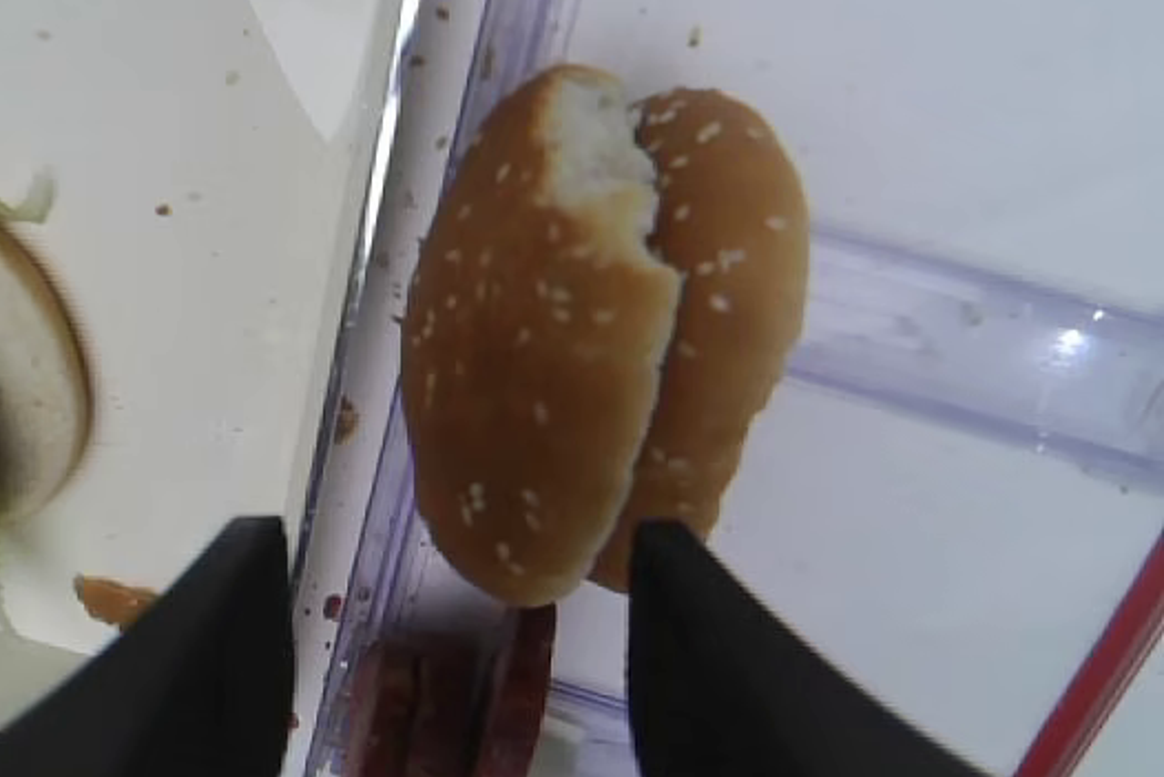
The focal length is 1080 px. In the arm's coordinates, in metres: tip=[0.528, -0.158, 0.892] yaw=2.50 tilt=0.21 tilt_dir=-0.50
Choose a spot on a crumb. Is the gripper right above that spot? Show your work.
Crumb: pixel (346, 428)
Where the gripper would land: (498, 479)
Error right in the image ≈ -0.051 m
Error up in the image ≈ -0.050 m (measured parallel to the ground, though from here the point appears above the landing spot)
Image right, in the arm's axes = (cos(yaw), sin(yaw)) = (cos(2.50), sin(2.50)) = (-0.801, 0.598)
Image up, in the arm's axes = (-sin(yaw), cos(yaw)) = (-0.598, -0.801)
Move = error right × image right + error up × image up = -0.051 × (-0.801, 0.598) + (-0.050) × (-0.598, -0.801) = (0.071, 0.010) m
Goal = tip + move = (0.528, -0.158) + (0.071, 0.010) = (0.599, -0.148) m
Length of the move = √(0.071² + 0.010²) = 0.072 m
Lined up (within 0.02 m)? 0.072 ≥ 0.02, so no
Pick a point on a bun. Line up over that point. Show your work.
Bun: pixel (541, 304)
Where the gripper would land: (498, 479)
Error right in the image ≈ 0.003 m
Error up in the image ≈ 0.022 m
Image right, in the arm's axes = (cos(yaw), sin(yaw)) = (cos(2.50), sin(2.50)) = (-0.801, 0.598)
Image up, in the arm's axes = (-sin(yaw), cos(yaw)) = (-0.598, -0.801)
Move = error right × image right + error up × image up = 0.003 × (-0.801, 0.598) + 0.022 × (-0.598, -0.801) = (-0.016, -0.016) m
Goal = tip + move = (0.528, -0.158) + (-0.016, -0.016) = (0.512, -0.174) m
Length of the move = √((-0.016)² + (-0.016)²) = 0.023 m
Lined up before the move (within 0.02 m)? 0.023 ≥ 0.02, so no
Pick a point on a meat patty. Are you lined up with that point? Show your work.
Meat patty: pixel (512, 716)
Where the gripper would land: (498, 479)
Error right in the image ≈ -0.004 m
Error up in the image ≈ -0.087 m
Image right, in the arm's axes = (cos(yaw), sin(yaw)) = (cos(2.50), sin(2.50)) = (-0.801, 0.598)
Image up, in the arm's axes = (-sin(yaw), cos(yaw)) = (-0.598, -0.801)
Move = error right × image right + error up × image up = -0.004 × (-0.801, 0.598) + (-0.087) × (-0.598, -0.801) = (0.055, 0.067) m
Goal = tip + move = (0.528, -0.158) + (0.055, 0.067) = (0.583, -0.091) m
Length of the move = √(0.055² + 0.067²) = 0.087 m
Lined up (within 0.02 m)? 0.087 ≥ 0.02, so no
